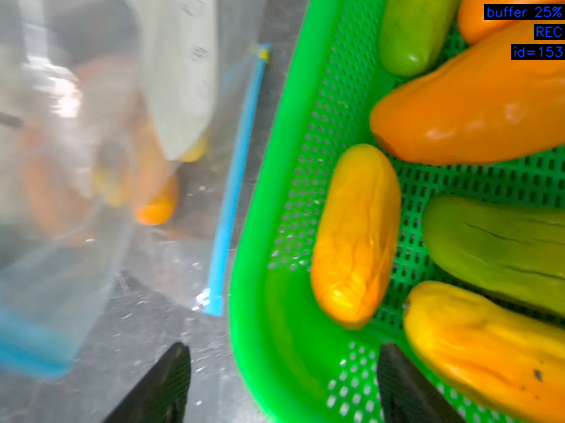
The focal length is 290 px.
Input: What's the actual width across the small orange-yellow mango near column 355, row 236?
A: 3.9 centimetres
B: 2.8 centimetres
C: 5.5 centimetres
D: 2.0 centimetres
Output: C
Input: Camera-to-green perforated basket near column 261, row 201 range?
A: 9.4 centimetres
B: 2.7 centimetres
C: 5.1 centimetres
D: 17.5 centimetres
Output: D
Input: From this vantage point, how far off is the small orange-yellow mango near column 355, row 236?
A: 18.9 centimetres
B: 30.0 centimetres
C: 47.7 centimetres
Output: A
